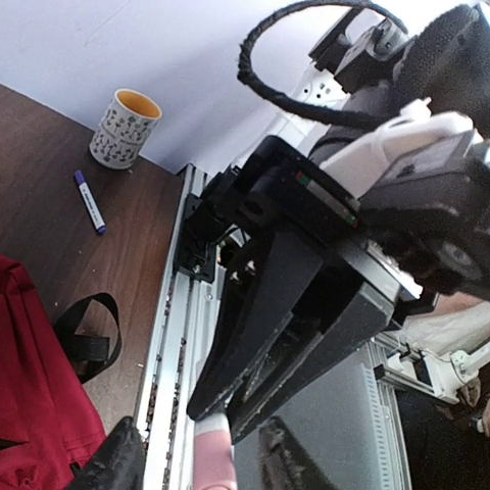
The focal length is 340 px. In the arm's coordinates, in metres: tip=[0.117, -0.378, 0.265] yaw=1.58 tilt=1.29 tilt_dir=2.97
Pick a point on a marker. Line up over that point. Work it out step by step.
Marker: pixel (88, 198)
Going straight down, the gripper lands at: (186, 440)
Gap right in the picture ≈ -0.057 m
Gap up in the picture ≈ 0.380 m
Picture right, in the arm's axes = (cos(yaw), sin(yaw)) = (cos(1.58), sin(1.58)) = (-0.009, 1.000)
Picture up, in the arm's axes = (-sin(yaw), cos(yaw)) = (-1.000, -0.009)
Move = gap right · picture right + gap up · picture up = -0.057 · (-0.009, 1.000) + 0.380 · (-1.000, -0.009) = (-0.379, -0.060) m
New position = tip + move = (0.117, -0.378) + (-0.379, -0.060) = (-0.262, -0.438) m
Length of the move = √((-0.379)² + (-0.060)²) = 0.384 m
Lined up already (within 0.02 m)? 0.384 ≥ 0.02, so no
